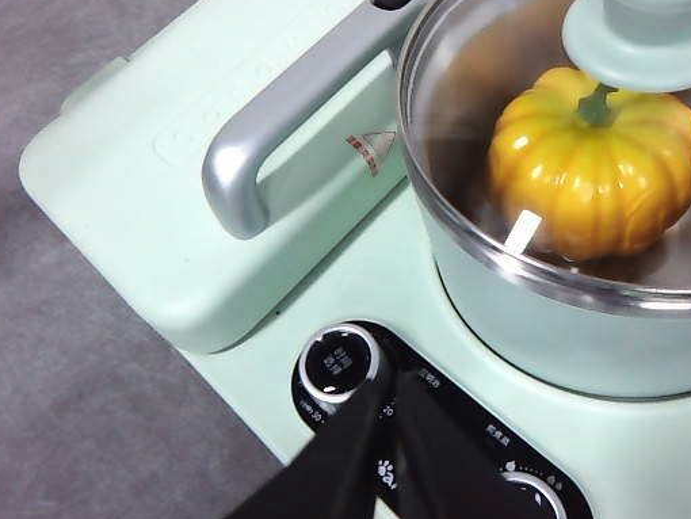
How far are the surface at x=79, y=50 and the pumpkin at pixel x=594, y=170 from each other, in mm? Answer in a sentence.

The segment joining the surface at x=79, y=50 and the pumpkin at pixel x=594, y=170 has a length of 461mm.

Is the camera closer to the lid at pixel x=656, y=3 than to the pumpkin at pixel x=594, y=170? Write 1 for yes and 0 for no.

1

Which sits closer to the camera, the steamer at pixel x=618, y=321 or the surface at x=129, y=377, in this frame? Answer in a sentence.

The steamer at pixel x=618, y=321 and the surface at x=129, y=377 differ in depth, and the closer of them is the steamer at pixel x=618, y=321.

Which of the surface at x=298, y=98 and the surface at x=25, y=371 is at the greater distance from the camera? Answer in a sentence.

In terms of distance to the camera, between the surface at x=298, y=98 and the surface at x=25, y=371 the larger belongs to the surface at x=25, y=371.

how far away is the surface at x=675, y=121 from the camera in this shot
In mm, please. Answer in a sentence.

The camera is separated from the surface at x=675, y=121 by 222mm.

Could you work out the distance between the steamer at pixel x=618, y=321 and the lid at pixel x=656, y=3, in mm? Answer in a sentence.

The estimated distance from the lid at pixel x=656, y=3 to the steamer at pixel x=618, y=321 is 84mm.

